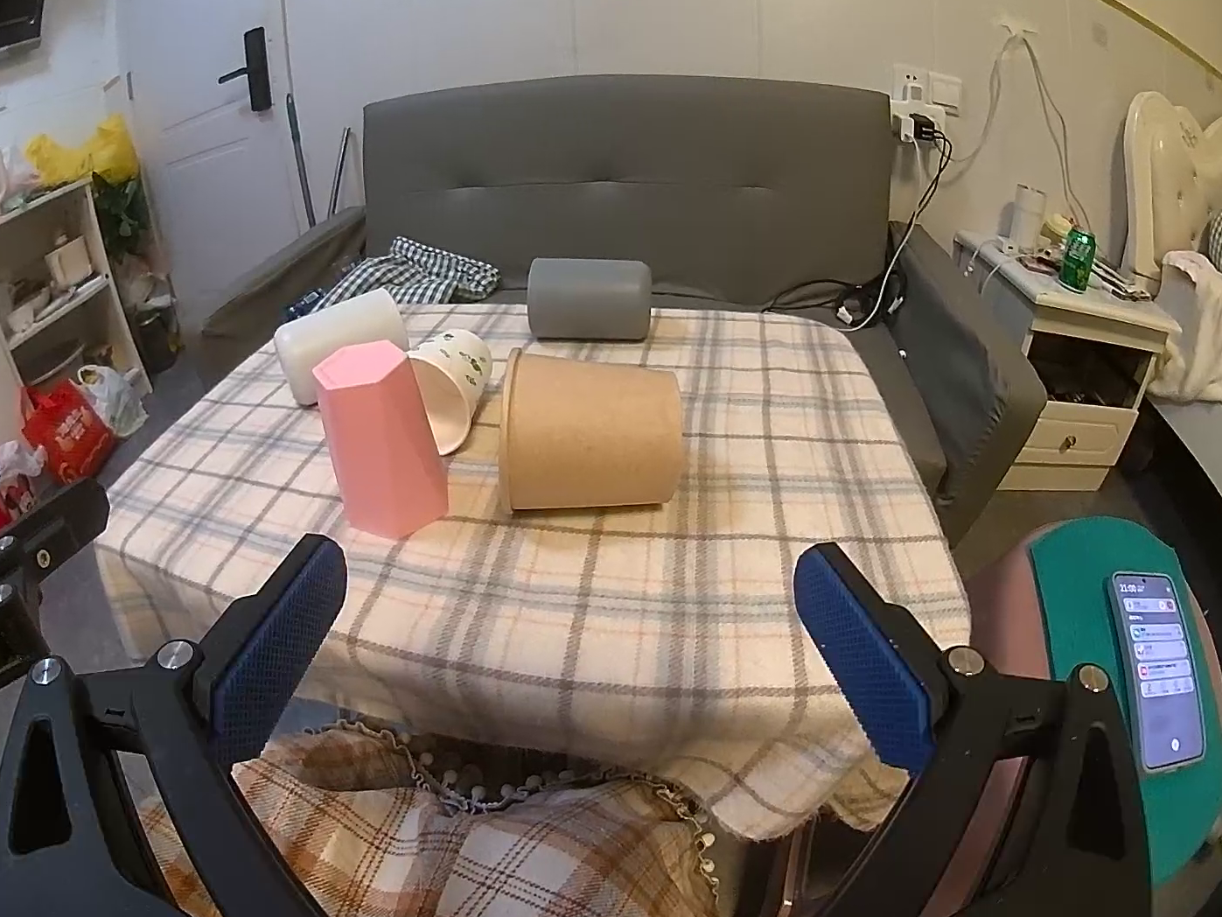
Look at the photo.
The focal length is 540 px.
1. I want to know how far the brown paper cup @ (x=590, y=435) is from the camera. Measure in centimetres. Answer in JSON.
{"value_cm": 25.5}
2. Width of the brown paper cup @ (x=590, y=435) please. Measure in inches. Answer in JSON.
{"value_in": 3.4}
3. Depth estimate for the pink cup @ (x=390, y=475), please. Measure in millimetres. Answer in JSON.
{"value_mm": 266}
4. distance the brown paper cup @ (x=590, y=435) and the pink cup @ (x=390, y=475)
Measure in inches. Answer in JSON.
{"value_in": 4.2}
